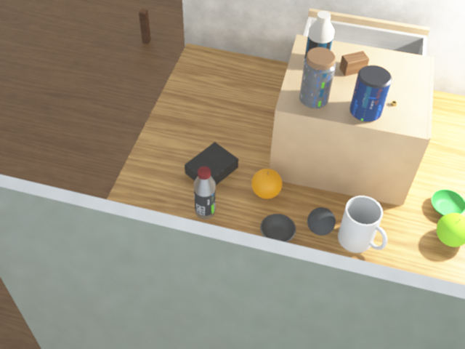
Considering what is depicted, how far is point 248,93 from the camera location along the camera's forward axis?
1739 mm

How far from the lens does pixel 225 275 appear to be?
0.84 meters

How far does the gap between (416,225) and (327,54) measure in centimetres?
49.4

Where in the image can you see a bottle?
[204, 194]

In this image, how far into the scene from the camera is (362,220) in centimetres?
142.2

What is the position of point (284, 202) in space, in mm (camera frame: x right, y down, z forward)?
(132, 71, 1484)

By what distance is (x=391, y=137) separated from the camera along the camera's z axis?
4.317ft

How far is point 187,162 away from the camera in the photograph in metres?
1.51

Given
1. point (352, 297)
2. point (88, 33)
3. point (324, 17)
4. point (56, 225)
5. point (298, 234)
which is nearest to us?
point (352, 297)

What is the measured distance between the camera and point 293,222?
4.635 feet

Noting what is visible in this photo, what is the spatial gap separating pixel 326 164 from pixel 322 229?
16.6cm

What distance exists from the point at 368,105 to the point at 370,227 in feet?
0.89

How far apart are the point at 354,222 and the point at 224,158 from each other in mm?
394

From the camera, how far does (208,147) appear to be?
1547mm

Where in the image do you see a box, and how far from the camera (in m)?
[214, 161], 1.518 m

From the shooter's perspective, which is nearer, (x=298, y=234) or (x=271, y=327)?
(x=271, y=327)

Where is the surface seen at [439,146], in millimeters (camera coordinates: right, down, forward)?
(573, -78, 1618)

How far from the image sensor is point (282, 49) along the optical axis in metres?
1.81

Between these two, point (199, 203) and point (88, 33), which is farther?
point (88, 33)
